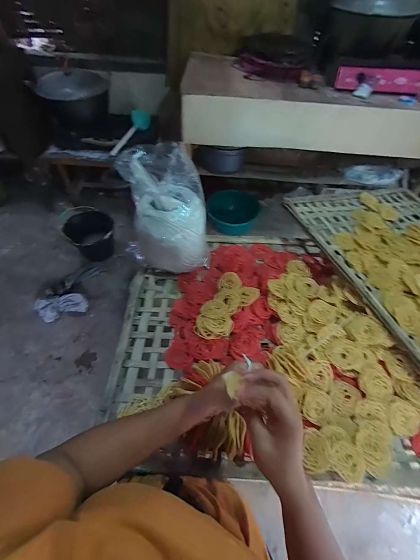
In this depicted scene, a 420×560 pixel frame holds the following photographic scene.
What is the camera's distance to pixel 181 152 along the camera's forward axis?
22.34 inches

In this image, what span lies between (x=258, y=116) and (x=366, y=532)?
2.23 metres

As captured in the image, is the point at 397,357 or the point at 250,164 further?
the point at 250,164

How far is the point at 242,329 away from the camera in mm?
609

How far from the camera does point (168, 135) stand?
216.3 cm

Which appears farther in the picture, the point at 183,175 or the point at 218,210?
the point at 218,210

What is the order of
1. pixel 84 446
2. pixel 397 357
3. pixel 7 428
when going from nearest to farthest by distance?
pixel 84 446, pixel 397 357, pixel 7 428

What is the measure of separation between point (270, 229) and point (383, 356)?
1781mm

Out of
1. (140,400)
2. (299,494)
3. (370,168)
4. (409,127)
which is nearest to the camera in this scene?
(299,494)

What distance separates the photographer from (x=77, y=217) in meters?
1.84

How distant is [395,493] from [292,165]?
2065mm

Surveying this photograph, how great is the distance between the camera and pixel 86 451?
1.151ft

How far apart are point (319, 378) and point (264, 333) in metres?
0.15

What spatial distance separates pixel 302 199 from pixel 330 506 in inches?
51.78

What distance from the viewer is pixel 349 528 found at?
111.9 centimetres

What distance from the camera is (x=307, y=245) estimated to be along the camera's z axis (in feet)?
2.57

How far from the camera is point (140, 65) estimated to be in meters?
1.78

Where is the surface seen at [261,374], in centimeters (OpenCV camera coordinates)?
(6.4, 11.7, 31.7)

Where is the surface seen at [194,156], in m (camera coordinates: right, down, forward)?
(-0.105, -0.838, 1.727)

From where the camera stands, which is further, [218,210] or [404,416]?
[218,210]

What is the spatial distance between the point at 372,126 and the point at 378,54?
0.40m

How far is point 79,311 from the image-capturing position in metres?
1.63

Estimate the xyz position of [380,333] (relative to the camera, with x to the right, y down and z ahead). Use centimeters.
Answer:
(37.5, 11.8, 56.1)
